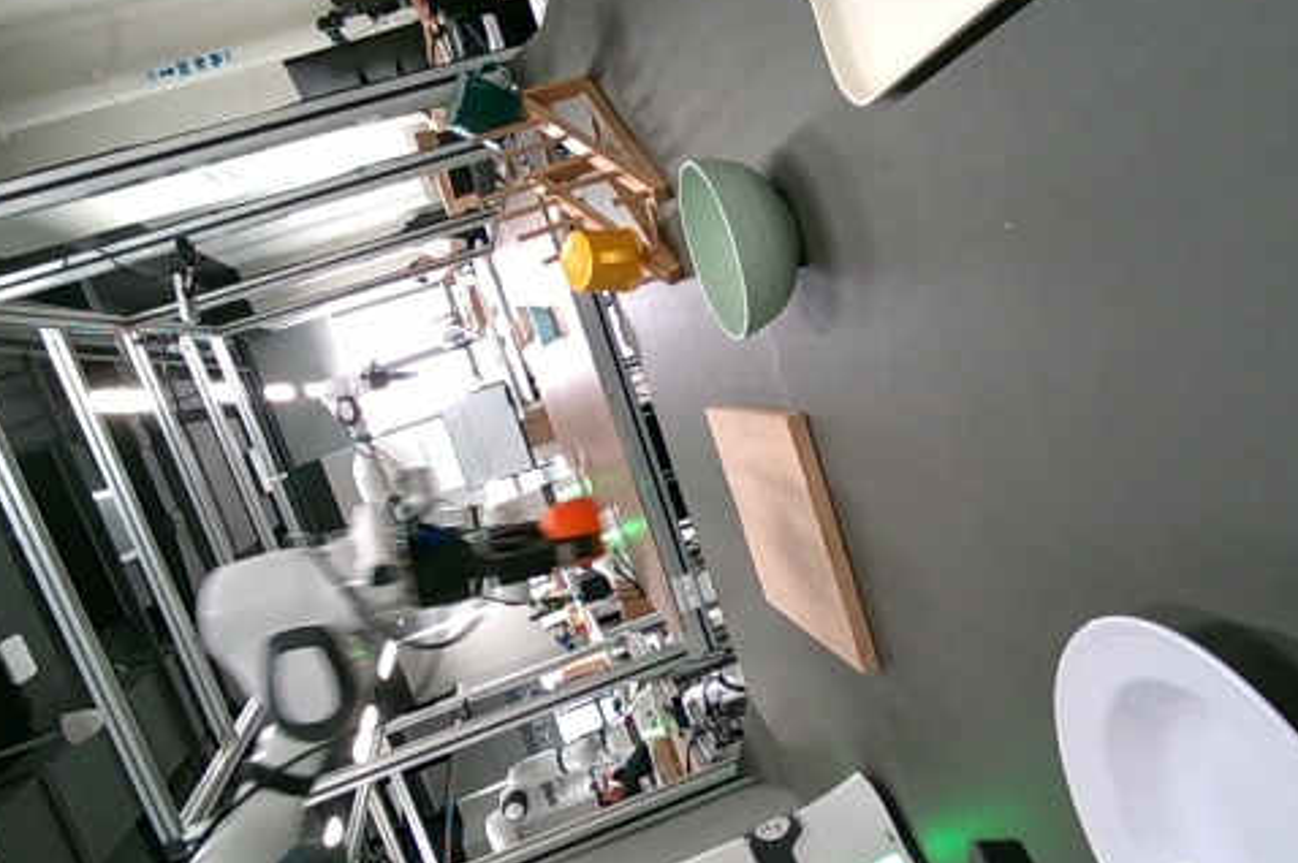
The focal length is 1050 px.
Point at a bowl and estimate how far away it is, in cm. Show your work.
Location: (739, 229)
Edges: (715, 160), (769, 320)
Size in the image = sqrt((769 - 715)^2 + (320 - 160)^2) = 169 px
True size ≈ 11.5 cm
Depth = focal length * true size / size in the image = 1050 * 11.5 / 169 = 71.4 cm
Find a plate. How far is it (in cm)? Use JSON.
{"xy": [1239, 861], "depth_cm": 45.9}
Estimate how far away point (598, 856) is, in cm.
158.1
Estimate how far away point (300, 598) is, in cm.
73.5
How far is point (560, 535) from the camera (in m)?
0.81
